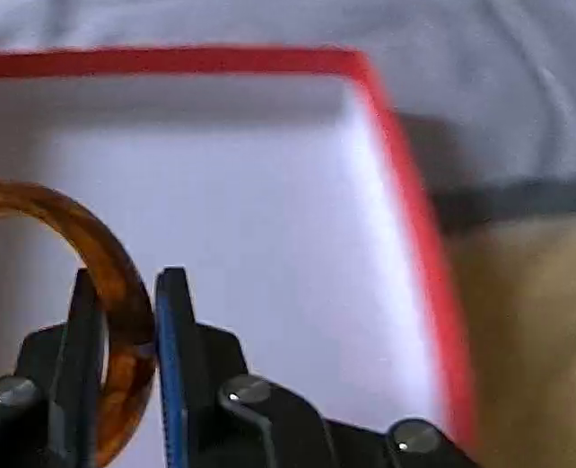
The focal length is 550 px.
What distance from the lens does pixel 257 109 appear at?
263 mm

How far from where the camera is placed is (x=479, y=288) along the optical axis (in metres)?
0.236

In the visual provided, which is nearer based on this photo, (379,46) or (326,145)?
(326,145)

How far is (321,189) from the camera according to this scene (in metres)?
0.251

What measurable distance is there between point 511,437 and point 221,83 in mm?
205

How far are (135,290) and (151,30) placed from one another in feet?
0.745

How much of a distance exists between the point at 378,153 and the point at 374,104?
2.1cm

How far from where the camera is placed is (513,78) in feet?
1.012

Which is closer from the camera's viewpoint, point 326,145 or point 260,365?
point 260,365

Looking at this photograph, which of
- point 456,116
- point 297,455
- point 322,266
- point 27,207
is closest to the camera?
point 297,455

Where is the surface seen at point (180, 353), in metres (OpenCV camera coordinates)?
(-0.017, 0.021, 0.091)

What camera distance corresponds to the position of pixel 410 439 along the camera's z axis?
3.05 inches

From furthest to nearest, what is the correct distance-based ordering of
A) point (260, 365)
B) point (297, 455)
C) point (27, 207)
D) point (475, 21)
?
point (475, 21) → point (260, 365) → point (27, 207) → point (297, 455)

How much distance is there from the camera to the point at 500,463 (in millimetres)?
197

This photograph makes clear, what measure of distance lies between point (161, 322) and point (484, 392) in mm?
161

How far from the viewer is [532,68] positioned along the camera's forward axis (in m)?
0.317

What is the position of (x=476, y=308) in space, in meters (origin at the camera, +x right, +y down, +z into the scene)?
(0.084, 0.034, 0.231)

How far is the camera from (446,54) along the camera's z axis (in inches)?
12.23

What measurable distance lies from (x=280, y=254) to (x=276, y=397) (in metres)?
0.147

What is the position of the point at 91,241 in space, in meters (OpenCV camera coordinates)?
(-0.041, 0.002, 0.111)

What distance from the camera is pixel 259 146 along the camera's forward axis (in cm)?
25.8

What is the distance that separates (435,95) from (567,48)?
5.27 inches

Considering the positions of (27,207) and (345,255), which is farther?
(345,255)
